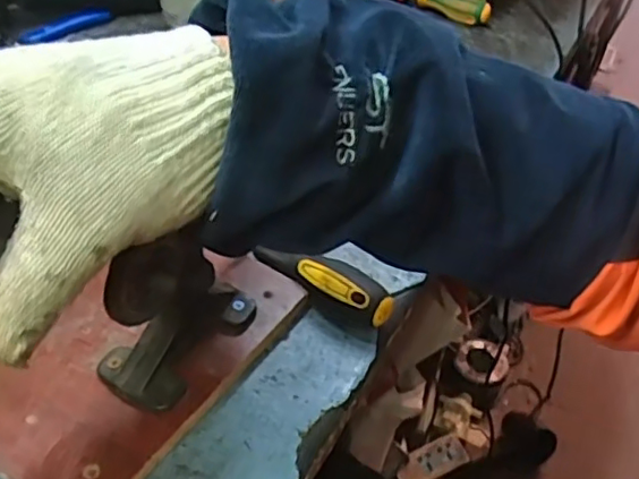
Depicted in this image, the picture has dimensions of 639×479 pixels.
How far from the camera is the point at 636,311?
0.34 meters

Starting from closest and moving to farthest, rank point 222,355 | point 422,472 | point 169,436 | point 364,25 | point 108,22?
1. point 364,25
2. point 169,436
3. point 222,355
4. point 108,22
5. point 422,472

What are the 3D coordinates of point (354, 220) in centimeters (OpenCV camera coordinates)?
(1.4, -0.8, 28.4)

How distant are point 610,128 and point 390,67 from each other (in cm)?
11.9

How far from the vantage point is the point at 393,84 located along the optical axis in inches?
10.55

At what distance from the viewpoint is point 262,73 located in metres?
0.23

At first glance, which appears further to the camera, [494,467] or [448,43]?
[494,467]

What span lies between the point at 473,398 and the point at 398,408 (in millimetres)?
332

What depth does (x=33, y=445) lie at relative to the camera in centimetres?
37.0

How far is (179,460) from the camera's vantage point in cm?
38.3

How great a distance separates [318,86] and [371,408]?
2.648 feet

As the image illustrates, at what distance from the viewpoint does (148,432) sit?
0.38 metres

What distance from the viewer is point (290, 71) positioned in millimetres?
236

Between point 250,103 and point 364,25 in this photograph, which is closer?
point 250,103

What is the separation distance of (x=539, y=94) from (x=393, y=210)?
0.09 meters

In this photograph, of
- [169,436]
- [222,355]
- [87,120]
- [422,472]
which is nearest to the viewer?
[87,120]

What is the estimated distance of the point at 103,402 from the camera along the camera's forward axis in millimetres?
391

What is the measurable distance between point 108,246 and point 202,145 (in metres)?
0.05

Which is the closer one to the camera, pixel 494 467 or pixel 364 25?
pixel 364 25

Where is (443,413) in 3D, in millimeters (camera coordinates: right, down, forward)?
(233, 328, 1268)

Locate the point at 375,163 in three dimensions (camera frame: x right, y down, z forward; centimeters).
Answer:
(2.2, -3.0, 27.2)

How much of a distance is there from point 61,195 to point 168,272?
81mm

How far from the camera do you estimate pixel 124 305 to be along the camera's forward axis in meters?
0.30
